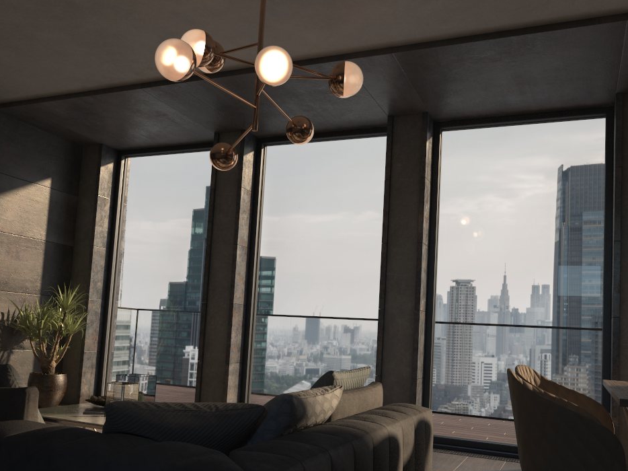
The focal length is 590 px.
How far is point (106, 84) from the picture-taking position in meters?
5.45

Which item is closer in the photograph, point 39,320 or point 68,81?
point 68,81

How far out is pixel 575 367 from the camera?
4.87m

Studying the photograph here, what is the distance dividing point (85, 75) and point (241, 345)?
2.91 meters

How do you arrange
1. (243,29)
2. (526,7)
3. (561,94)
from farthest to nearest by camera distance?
(561,94) > (243,29) > (526,7)

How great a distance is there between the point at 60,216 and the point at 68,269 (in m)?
0.62

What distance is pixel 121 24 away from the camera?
14.4 feet

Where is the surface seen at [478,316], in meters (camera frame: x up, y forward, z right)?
(-0.73, 5.27, 1.47)

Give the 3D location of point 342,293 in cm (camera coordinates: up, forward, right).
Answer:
(-57, 583, 28)

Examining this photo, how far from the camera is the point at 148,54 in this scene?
4.82m

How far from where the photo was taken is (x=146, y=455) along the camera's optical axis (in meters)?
1.59

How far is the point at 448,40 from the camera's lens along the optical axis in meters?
4.28

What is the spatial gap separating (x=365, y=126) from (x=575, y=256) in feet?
7.63

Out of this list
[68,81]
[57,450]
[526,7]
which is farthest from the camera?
[68,81]

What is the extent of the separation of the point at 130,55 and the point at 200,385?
317 centimetres

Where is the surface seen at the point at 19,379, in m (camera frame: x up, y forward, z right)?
(-0.55, 2.25, -1.13)

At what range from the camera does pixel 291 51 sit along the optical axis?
15.2 feet

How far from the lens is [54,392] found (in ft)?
19.7

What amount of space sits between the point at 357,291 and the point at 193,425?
397 centimetres

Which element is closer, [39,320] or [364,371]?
[364,371]

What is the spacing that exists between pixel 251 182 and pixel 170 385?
239cm

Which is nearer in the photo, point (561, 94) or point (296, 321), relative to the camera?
point (561, 94)

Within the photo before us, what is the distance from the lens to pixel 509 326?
5.14 metres
